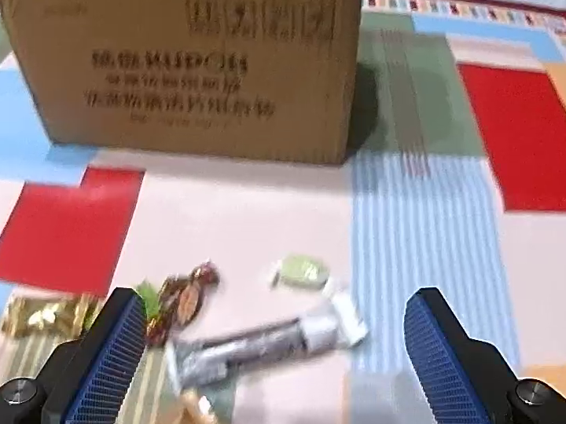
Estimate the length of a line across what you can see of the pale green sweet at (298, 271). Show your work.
True span ≈ 3.0 cm
Opposite edges: (276, 269), (329, 276)
Span in the image = sqrt((329 - 276)^2 + (276 - 269)^2) = 53 px
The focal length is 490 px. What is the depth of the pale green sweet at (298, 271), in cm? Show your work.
Distance from the camera = focal length * true span / span in the image = 490 * 3.0 / 53 = 27.7 cm
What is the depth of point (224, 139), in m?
0.328
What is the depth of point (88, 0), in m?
0.255
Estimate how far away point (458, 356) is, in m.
0.088
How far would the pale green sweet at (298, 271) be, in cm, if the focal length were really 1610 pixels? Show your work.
Distance from the camera = focal length * true span / span in the image = 1610 * 3.0 / 53 = 91.1 cm
